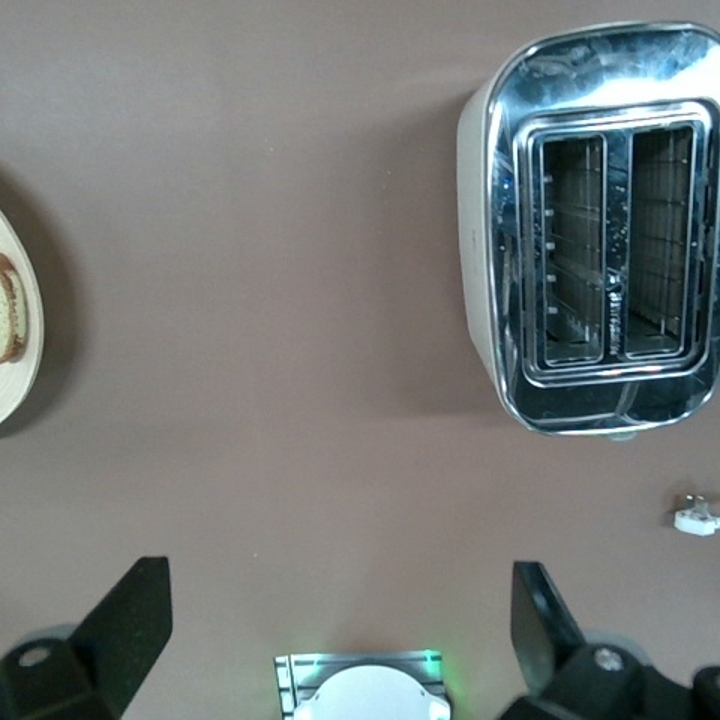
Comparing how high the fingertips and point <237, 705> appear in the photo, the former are higher.
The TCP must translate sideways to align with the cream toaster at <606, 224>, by 14.7 centimetres right.
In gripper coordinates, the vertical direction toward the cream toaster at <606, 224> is up.
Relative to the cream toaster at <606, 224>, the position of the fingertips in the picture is lower.
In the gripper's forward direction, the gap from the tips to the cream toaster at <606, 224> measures 20.0 centimetres.
